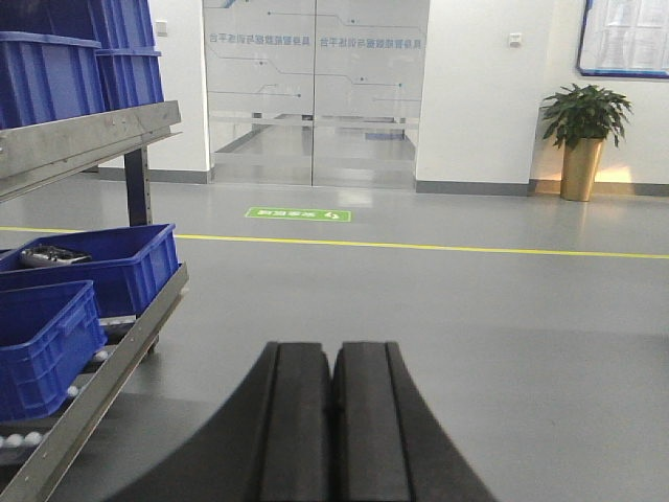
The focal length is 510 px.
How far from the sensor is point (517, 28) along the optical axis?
156.69 inches

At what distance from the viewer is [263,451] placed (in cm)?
8.5

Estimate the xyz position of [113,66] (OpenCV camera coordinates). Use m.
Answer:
(-0.491, -0.380, 1.205)

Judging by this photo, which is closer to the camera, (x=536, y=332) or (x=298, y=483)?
(x=298, y=483)

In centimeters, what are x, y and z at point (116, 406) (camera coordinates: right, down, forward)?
(-63.1, 53.5, 157.5)

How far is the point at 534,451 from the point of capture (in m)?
1.429

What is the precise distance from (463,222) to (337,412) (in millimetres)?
3584

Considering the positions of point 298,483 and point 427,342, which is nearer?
point 298,483

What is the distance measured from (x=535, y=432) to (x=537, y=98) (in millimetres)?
3251

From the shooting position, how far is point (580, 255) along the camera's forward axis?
2.954 m

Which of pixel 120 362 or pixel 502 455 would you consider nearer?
pixel 120 362

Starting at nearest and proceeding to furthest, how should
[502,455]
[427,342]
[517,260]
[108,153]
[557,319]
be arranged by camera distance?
[108,153], [502,455], [427,342], [557,319], [517,260]

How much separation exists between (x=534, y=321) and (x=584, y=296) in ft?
1.413

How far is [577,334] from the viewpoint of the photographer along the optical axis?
2.065m

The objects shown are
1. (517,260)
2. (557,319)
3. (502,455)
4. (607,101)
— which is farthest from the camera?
(607,101)

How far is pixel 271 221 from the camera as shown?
3462 millimetres

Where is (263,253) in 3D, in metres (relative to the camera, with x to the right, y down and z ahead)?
(-0.339, 0.133, 2.873)

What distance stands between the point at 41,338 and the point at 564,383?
1.570 m

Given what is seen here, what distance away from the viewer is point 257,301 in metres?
2.287

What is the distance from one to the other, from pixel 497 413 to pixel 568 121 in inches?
124.22

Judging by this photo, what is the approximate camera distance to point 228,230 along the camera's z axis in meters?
3.267

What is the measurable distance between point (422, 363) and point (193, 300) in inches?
41.00

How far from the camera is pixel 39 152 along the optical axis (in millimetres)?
871
